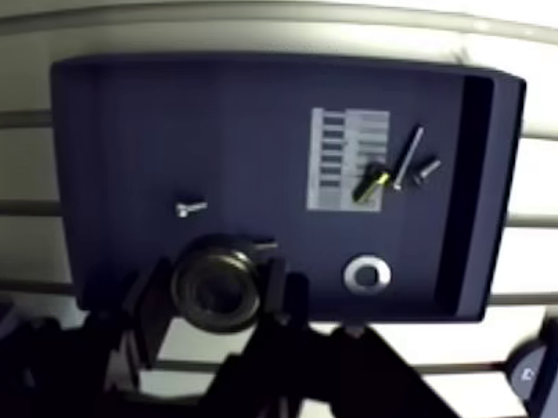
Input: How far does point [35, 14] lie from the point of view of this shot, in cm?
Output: Roughly 23.2 cm
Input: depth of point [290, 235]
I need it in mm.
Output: Roughly 263 mm
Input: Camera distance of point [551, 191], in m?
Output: Roughly 0.257 m
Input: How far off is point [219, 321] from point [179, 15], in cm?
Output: Roughly 14.4 cm
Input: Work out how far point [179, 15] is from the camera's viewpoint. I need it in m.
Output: Roughly 0.236 m
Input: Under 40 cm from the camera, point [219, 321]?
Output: Yes
